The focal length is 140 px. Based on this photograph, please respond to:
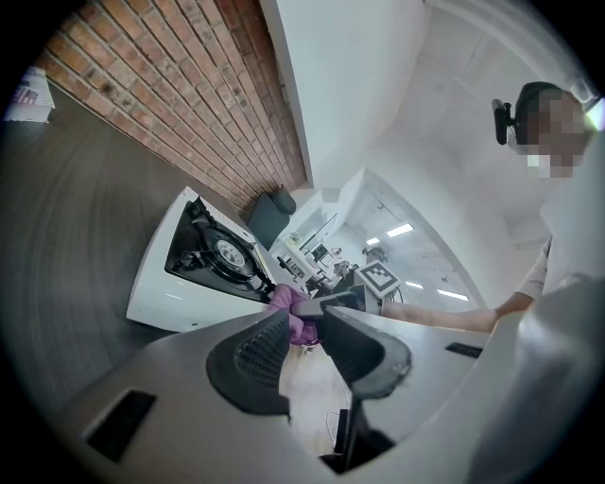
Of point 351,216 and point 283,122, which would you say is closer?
point 283,122

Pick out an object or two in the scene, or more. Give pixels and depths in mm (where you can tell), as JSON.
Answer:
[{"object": "stove", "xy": [160, 283]}, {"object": "cloth", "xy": [286, 301], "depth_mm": 223}]

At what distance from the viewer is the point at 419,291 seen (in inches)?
179.35

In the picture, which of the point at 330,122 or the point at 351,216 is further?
the point at 351,216

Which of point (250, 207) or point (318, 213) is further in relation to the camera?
point (318, 213)

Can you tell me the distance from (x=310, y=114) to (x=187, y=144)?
67.1cm

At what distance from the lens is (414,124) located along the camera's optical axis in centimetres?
138.6

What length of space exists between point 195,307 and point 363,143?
198.9cm

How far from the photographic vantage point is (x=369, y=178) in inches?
67.98

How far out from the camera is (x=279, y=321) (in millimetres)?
86

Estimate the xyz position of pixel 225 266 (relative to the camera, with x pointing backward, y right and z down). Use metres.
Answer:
(-0.202, -0.122, 0.043)

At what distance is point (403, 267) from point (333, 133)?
5.581m

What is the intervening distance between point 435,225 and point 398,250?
3.613 metres

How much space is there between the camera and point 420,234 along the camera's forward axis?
3.123 metres

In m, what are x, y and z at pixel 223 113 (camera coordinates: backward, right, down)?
(-0.484, -0.374, -0.574)

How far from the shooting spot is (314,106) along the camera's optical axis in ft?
2.121

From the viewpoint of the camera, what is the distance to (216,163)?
65.9 cm

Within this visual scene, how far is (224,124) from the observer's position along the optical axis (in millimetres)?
529
